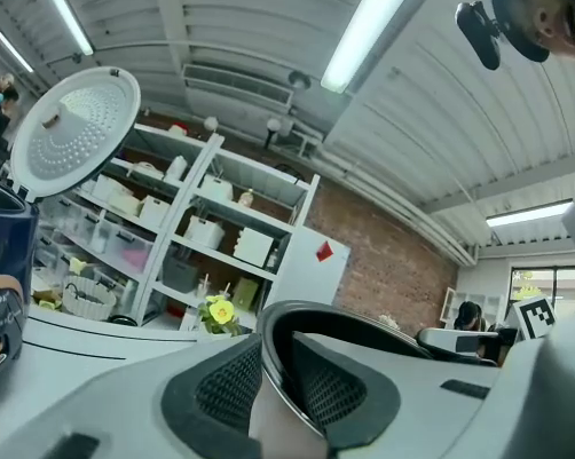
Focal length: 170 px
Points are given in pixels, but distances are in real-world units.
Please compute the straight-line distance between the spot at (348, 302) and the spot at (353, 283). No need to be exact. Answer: 0.3 metres
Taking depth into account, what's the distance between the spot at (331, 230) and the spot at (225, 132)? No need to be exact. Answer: 1.9 metres
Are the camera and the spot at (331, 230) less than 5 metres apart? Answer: Yes
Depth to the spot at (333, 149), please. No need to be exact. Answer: 2.3 metres
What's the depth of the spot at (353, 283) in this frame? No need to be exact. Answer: 2.2 metres
